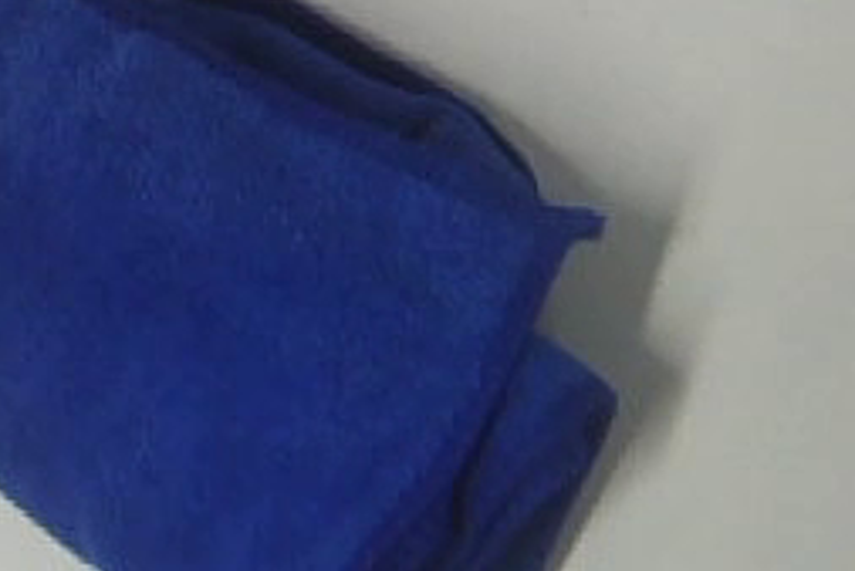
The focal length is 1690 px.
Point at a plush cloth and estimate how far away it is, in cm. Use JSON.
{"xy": [204, 271], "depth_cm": 26.9}
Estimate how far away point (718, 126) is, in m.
0.30
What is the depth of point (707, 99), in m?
0.30
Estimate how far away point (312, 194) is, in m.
0.26
